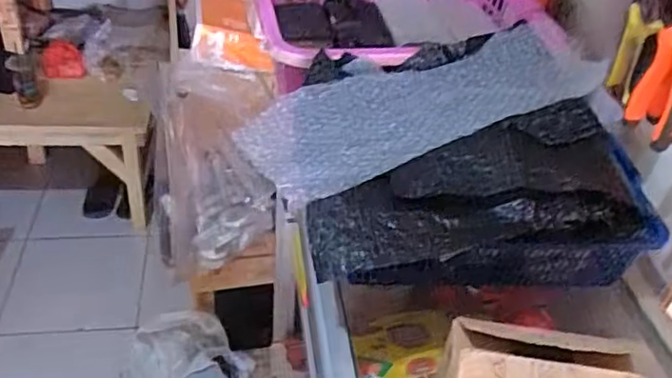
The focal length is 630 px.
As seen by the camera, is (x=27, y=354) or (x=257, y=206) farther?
(x=27, y=354)

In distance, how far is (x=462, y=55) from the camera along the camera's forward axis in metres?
0.782

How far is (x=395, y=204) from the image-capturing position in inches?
23.27

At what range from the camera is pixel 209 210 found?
46.77 inches

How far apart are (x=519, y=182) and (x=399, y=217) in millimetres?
117

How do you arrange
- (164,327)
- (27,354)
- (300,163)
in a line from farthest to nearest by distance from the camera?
(27,354)
(164,327)
(300,163)

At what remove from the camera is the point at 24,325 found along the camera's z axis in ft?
6.183

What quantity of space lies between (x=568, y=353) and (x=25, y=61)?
6.780 feet

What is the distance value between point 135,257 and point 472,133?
1770mm

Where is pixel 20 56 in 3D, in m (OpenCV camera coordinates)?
(-1.063, -0.446, 2.085)

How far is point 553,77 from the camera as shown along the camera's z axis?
2.433ft

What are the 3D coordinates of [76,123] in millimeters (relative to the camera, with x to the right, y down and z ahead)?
(-829, -210, 1985)

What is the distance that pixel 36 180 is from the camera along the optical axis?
7.975 ft

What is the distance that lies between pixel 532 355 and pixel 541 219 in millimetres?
173

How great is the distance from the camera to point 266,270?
138.7cm

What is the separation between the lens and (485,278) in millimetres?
669

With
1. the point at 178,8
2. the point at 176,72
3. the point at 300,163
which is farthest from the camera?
the point at 178,8

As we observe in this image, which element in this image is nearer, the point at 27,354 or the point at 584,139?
the point at 584,139

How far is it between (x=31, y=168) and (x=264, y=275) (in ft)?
4.942

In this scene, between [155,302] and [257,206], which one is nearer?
[257,206]

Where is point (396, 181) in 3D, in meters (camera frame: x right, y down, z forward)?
(0.058, -0.007, 0.599)

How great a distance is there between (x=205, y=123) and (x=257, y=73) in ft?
0.424

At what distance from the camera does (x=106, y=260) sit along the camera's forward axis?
219.4 centimetres
